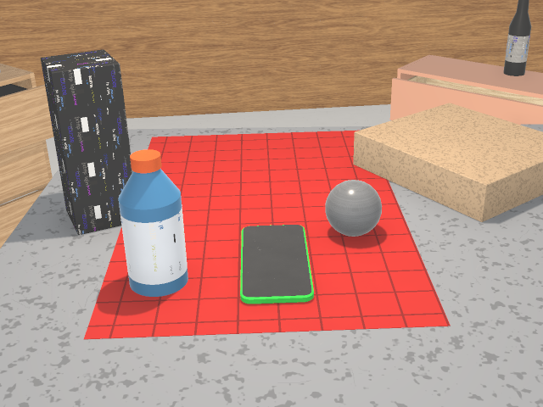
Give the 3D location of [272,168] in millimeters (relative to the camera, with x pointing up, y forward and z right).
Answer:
(51, 1032, 2)

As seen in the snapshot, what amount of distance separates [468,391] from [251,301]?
0.23m

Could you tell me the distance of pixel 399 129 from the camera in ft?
3.34

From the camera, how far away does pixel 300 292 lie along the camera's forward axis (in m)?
0.72

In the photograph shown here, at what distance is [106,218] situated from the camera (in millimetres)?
869

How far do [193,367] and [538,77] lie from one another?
1708 mm

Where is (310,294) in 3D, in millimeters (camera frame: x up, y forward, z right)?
(-93, 723, 40)

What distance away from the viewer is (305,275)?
29.65 inches

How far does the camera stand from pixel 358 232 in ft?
2.69

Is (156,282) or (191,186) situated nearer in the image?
(156,282)

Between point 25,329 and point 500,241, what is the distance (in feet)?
1.75

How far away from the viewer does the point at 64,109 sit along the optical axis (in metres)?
0.79

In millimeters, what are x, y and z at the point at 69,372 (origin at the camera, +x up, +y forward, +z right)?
(-152, 634, -181)

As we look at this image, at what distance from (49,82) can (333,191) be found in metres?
0.35

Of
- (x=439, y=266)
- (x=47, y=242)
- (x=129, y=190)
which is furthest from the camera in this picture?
(x=47, y=242)

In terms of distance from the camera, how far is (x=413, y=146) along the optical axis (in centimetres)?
95.9

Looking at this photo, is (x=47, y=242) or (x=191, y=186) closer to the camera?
(x=47, y=242)

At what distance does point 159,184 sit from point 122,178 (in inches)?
6.75

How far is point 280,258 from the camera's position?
0.79m

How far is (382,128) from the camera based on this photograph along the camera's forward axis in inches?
40.29

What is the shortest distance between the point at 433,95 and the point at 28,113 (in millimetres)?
1120

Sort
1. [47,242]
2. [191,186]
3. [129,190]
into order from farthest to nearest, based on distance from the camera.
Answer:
[191,186] > [47,242] > [129,190]

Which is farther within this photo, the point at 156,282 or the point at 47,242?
the point at 47,242
